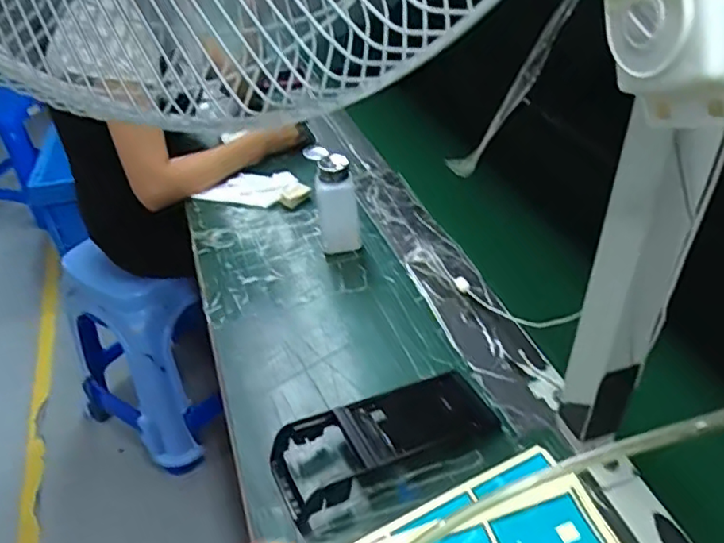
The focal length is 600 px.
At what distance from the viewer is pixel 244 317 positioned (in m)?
0.758

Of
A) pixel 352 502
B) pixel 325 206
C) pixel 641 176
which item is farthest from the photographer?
pixel 325 206

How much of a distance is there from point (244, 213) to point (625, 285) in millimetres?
644

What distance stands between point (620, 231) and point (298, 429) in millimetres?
332

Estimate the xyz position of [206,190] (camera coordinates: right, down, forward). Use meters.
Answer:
(-0.259, -0.135, 1.005)

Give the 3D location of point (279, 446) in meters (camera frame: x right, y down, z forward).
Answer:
(-0.078, 0.165, 0.568)

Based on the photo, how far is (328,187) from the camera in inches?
31.71

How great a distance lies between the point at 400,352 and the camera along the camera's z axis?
67.8 centimetres

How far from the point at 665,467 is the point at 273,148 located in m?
0.769

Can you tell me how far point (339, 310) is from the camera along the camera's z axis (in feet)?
2.483

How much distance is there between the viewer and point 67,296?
1.304 metres

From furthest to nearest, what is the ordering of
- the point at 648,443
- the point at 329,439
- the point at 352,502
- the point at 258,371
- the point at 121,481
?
the point at 121,481
the point at 258,371
the point at 329,439
the point at 352,502
the point at 648,443

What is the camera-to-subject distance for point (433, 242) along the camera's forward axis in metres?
0.858

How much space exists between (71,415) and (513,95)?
1453 millimetres

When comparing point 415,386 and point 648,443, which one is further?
point 415,386

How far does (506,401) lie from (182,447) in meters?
0.998

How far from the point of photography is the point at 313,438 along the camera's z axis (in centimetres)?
59.0

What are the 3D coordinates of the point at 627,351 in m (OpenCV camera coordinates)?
(0.217, 0.065, 0.490)

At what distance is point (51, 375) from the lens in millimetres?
1513

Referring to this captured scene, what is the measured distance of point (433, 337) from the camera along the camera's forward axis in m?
0.707

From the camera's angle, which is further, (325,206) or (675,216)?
(325,206)

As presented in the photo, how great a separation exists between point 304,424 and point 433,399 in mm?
135

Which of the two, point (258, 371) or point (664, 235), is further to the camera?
point (258, 371)
